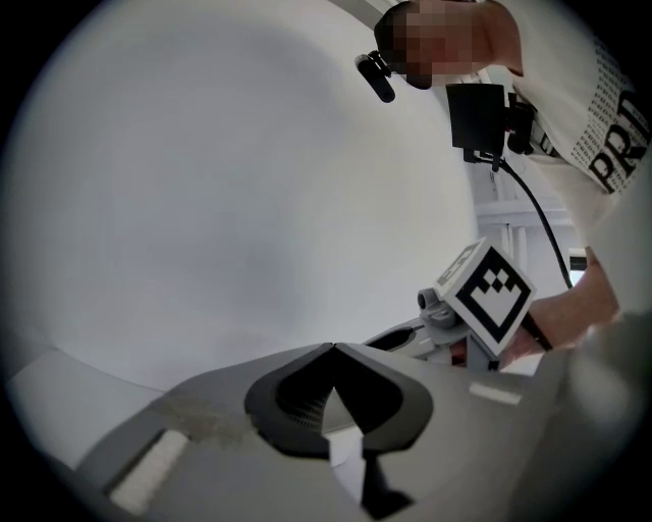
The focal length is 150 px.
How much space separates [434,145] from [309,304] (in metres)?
0.839

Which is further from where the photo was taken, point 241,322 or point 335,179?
point 335,179

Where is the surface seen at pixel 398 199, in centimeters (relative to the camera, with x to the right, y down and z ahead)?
(18.2, -16.2, 36.0)

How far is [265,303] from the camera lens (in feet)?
0.666

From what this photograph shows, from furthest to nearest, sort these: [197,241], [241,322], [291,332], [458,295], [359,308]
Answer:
[359,308]
[291,332]
[241,322]
[197,241]
[458,295]

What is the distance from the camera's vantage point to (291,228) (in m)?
0.221

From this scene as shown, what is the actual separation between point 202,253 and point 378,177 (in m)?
0.364

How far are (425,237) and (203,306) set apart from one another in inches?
21.88

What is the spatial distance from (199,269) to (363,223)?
280 millimetres

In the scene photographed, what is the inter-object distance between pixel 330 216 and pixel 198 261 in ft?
0.677

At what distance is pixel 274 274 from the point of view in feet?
0.687

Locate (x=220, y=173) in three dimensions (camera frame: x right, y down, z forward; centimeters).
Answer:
(-14.3, -11.8, 16.4)

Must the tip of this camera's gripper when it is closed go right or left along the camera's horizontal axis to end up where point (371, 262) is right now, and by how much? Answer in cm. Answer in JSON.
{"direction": "right", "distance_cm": 8.1}

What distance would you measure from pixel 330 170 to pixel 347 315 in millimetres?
270

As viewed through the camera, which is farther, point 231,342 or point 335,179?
point 335,179

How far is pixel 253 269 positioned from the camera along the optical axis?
19.4cm

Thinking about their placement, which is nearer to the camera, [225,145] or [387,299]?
[225,145]

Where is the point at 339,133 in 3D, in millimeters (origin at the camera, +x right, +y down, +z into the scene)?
(24, -267, 262)

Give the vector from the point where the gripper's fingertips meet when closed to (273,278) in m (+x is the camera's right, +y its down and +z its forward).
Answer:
(-0.085, -0.030, 0.099)

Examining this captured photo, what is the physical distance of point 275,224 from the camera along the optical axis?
0.682ft

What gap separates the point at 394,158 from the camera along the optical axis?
357 mm

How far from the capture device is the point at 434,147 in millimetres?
515

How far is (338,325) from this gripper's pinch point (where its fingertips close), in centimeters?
17.3

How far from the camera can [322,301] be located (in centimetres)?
25.1

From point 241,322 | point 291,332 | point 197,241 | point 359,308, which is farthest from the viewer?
point 359,308

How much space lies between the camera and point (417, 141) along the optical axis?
1.428 feet

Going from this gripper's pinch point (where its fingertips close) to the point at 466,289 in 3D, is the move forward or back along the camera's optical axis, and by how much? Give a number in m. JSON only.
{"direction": "back", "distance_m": 0.024}
